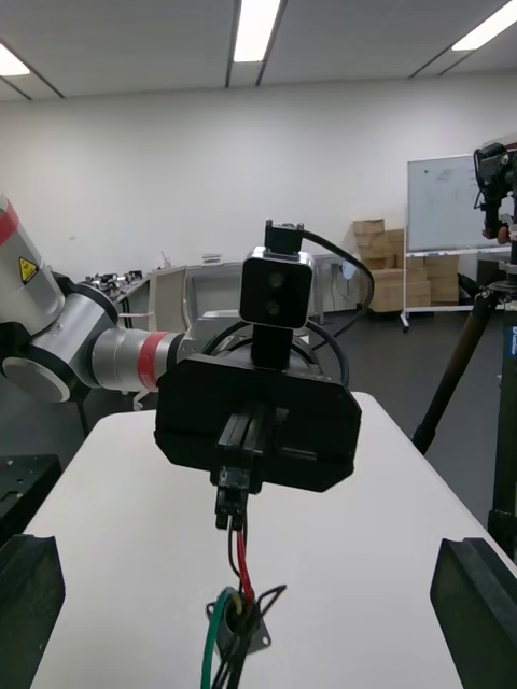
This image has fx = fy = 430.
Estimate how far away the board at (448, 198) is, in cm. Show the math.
Actual span ≈ 93.7 cm
Opposite edges: (447, 157), (451, 249)
Apparent span = √((451 - 447)² + (249 - 157)²) = 92 px
Distance from the camera = focal length · actual span / apparent span = 430 · 93.7 / 92 = 437.9 cm
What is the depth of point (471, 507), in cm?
179.0
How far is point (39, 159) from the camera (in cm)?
448.5
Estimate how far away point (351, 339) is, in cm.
433.1
